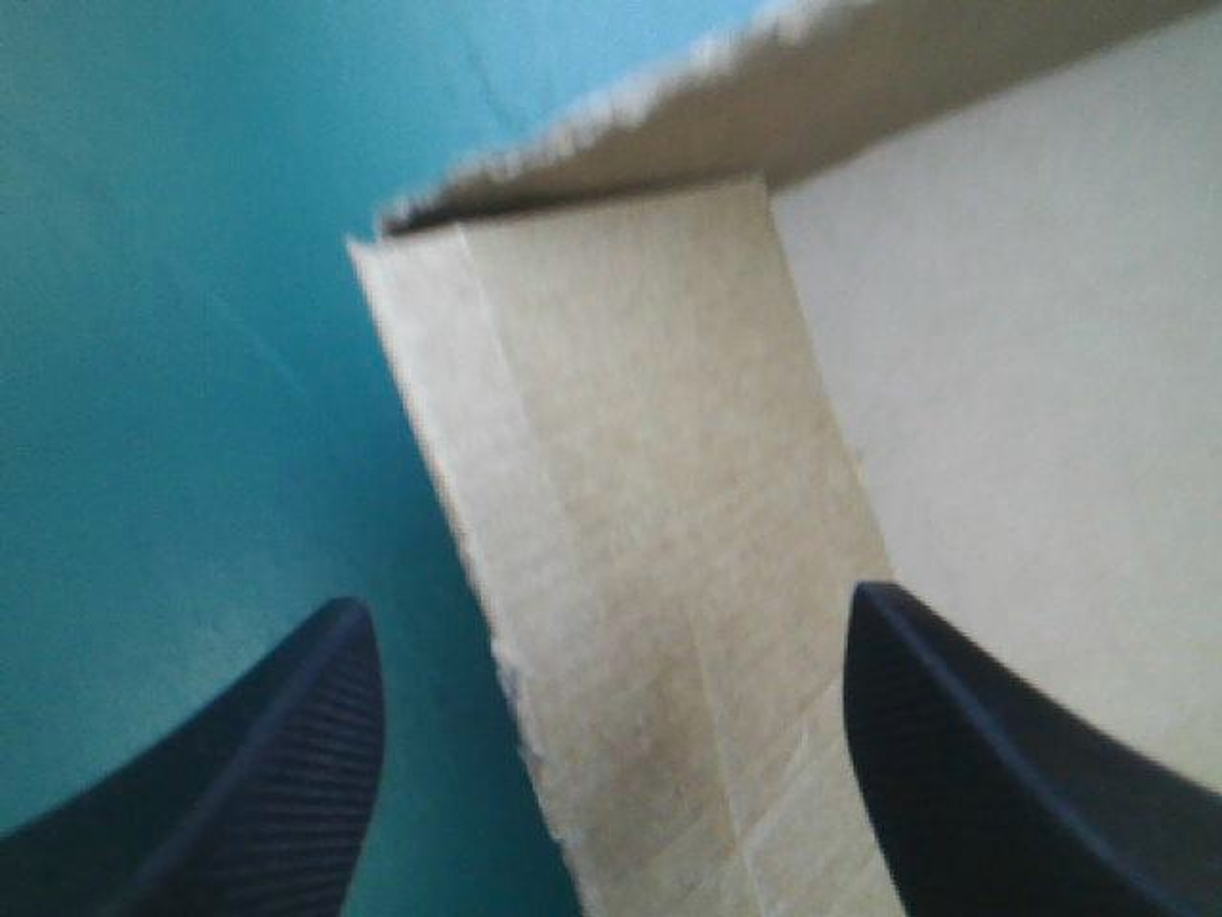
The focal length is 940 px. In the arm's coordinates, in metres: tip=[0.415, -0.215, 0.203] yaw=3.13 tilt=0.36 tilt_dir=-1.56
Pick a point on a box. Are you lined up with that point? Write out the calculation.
Box: at (860, 281)
Where the gripper would land: (613, 528)
Error right in the image ≈ 0.063 m
Error up in the image ≈ 0.062 m
Image right, in the arm's axes = (cos(yaw), sin(yaw)) = (cos(3.13), sin(3.13)) = (-1.000, 0.012)
Image up, in the arm's axes = (-sin(yaw), cos(yaw)) = (-0.012, -1.000)
Move = error right · image right + error up · image up = 0.063 · (-1.000, 0.012) + 0.062 · (-0.012, -1.000) = (-0.064, -0.061) m
Goal = tip + move = (0.415, -0.215) + (-0.064, -0.061) = (0.351, -0.276) m
Distance to move = √((-0.064)² + (-0.061)²) = 0.088 m
Lined up (within 0.02 m)? 0.088 ≥ 0.02, so no
